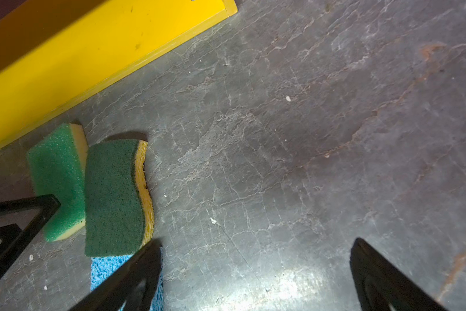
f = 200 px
Suppose another picture is butted against this photo's left edge. Is the blue sponge nearer that shared border than the opposite edge?
Yes.
If a pan meant to centre the scourer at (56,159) went the right way but far too far, which edge of the view would the scourer drift toward, right or left?
Right.
Would it be wrong to say the gripper is to the left of the scourer in the wrist camera image?
Yes.
